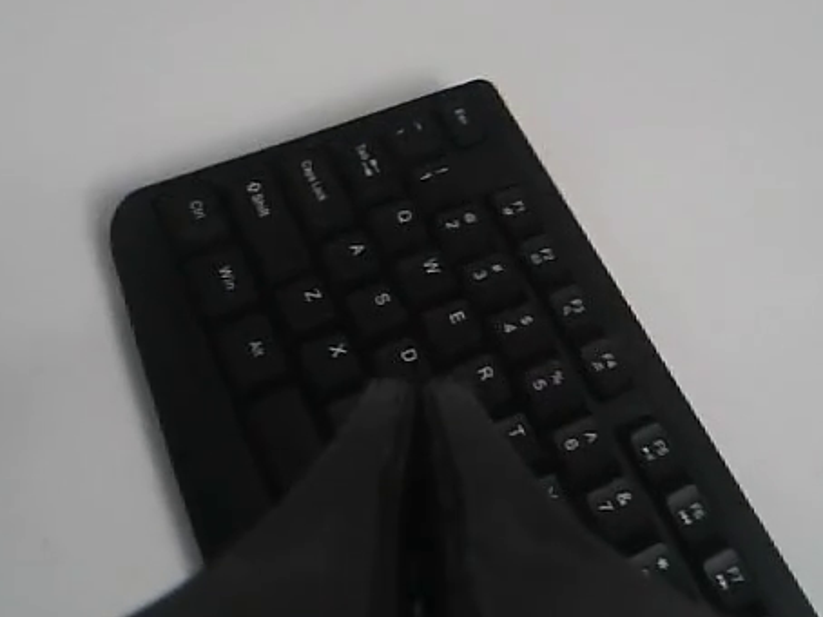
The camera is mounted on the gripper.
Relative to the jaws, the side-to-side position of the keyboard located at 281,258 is 4cm left.
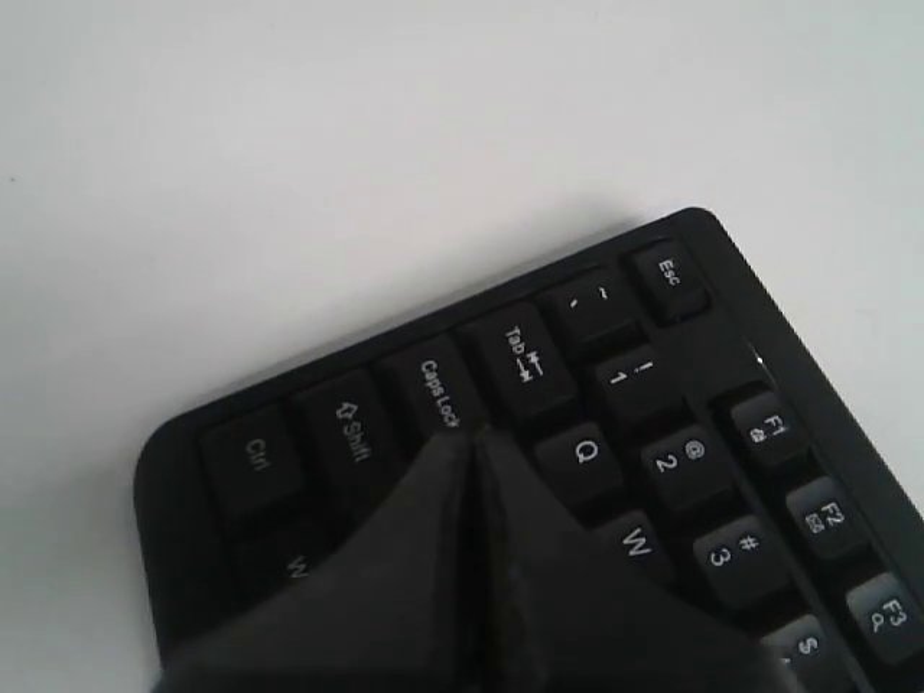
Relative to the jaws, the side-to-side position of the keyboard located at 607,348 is 3cm right.
